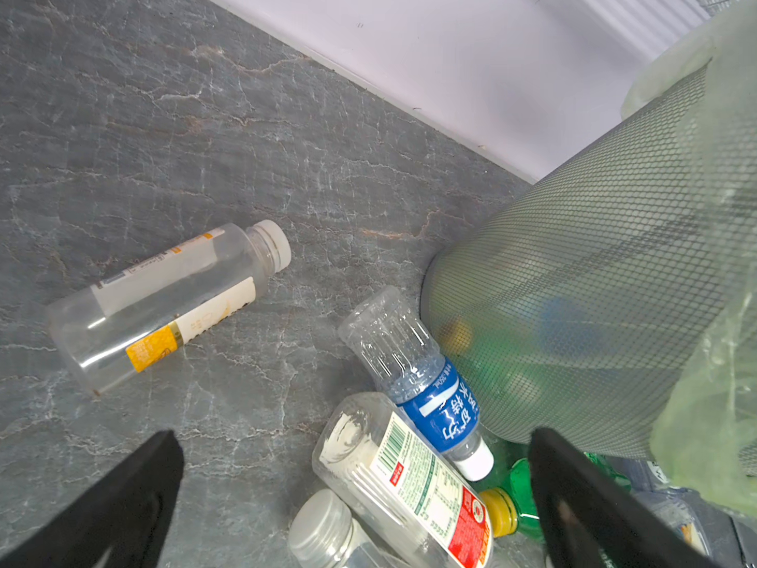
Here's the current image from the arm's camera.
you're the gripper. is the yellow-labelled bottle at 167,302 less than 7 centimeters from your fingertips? No
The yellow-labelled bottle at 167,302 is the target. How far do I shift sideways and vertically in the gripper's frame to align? Left by 10.9 centimeters and down by 3.3 centimeters
